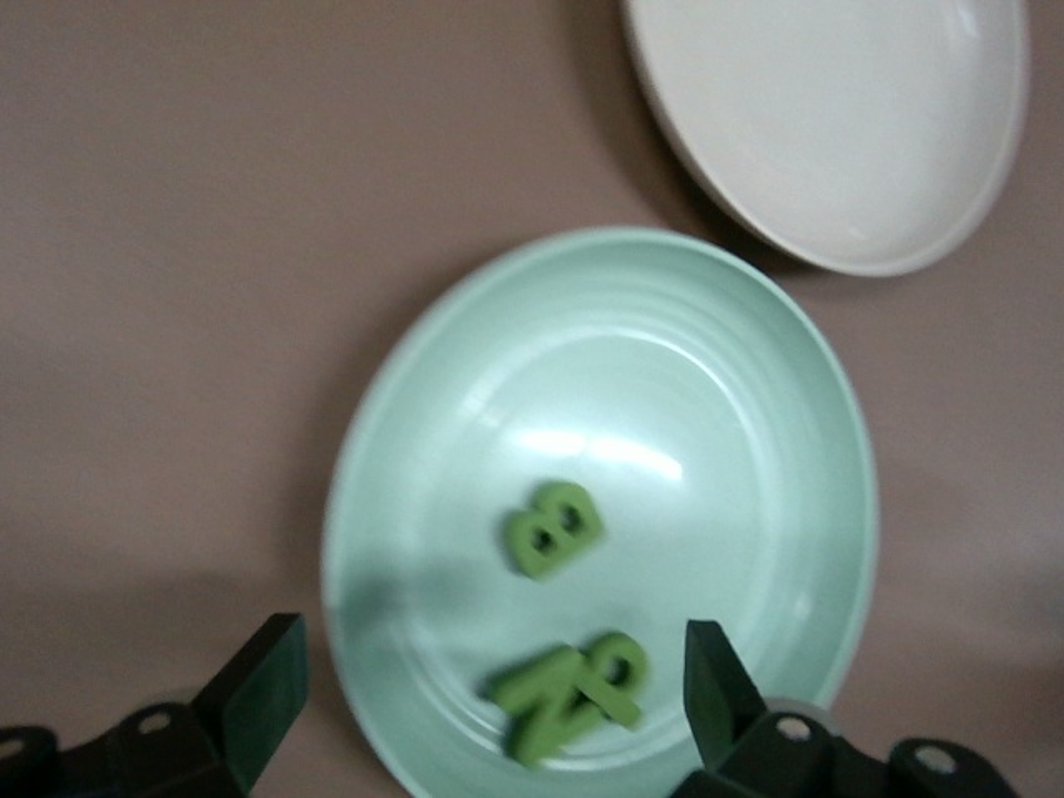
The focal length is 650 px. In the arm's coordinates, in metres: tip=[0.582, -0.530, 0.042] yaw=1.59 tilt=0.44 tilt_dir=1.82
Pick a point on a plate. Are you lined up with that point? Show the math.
Plate: at (625, 364)
Spot straight below the gripper: (450, 606)
Gap right in the picture ≈ 0.063 m
Gap up in the picture ≈ 0.077 m
Picture right, in the arm's axes = (cos(yaw), sin(yaw)) = (cos(1.59), sin(1.59)) = (-0.019, 1.000)
Picture up, in the arm's axes = (-sin(yaw), cos(yaw)) = (-1.000, -0.019)
Move = gap right × picture right + gap up × picture up = 0.063 × (-0.019, 1.000) + 0.077 × (-1.000, -0.019) = (-0.078, 0.062) m
Goal = tip + move = (0.582, -0.530) + (-0.078, 0.062) = (0.504, -0.468) m
Length of the move = √((-0.078)² + 0.062²) = 0.100 m
Lined up (within 0.02 m)? 0.100 ≥ 0.02, so no
